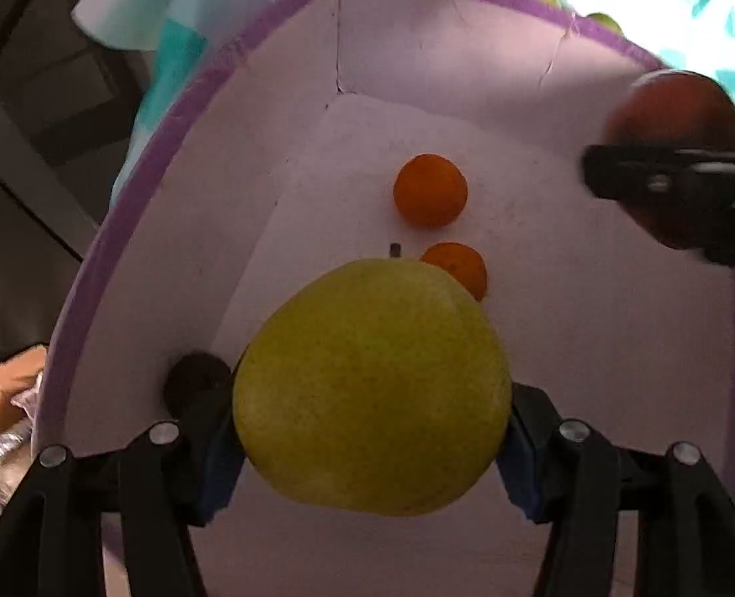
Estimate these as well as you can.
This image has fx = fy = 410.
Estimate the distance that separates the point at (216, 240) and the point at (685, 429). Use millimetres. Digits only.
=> 326
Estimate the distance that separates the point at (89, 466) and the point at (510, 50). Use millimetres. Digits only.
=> 309
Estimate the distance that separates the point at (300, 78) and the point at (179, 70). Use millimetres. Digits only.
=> 84
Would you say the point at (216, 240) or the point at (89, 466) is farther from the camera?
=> point at (216, 240)
